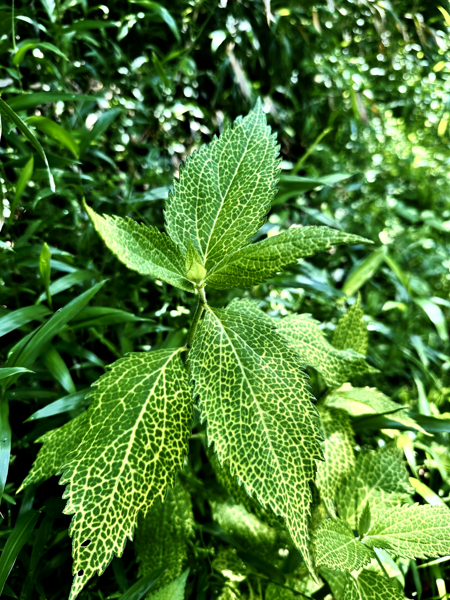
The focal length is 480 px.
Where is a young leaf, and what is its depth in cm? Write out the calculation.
Location: (258, 413)
Opposite edges: (217, 308), (309, 566)
Span in the image = √((309 − 217)² + (566 − 308)²) = 274 px
Actual span ≈ 8.3 cm
Depth = focal length × actual span / span in the image = 480 × 8.3 / 274 = 14.5 cm
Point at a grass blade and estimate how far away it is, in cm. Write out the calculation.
Location: (50, 330)
Opposite edges: (9, 366), (104, 279)
Span in the image = √((104 − 9)² + (366 − 279)²) = 129 px
Actual span ≈ 5.0 cm
Depth = focal length × actual span / span in the image = 480 × 5.0 / 129 = 18.6 cm
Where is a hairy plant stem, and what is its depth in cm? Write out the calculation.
Location: (197, 316)
Opposite edges: (188, 347), (204, 288)
Span in the image = √((204 − 188)² + (347 − 288)²) = 61 px
Actual span ≈ 2.3 cm
Depth = focal length × actual span / span in the image = 480 × 2.3 / 61 = 18.1 cm
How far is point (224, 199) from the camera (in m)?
0.171
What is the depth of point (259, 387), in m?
0.148
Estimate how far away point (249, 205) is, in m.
0.166
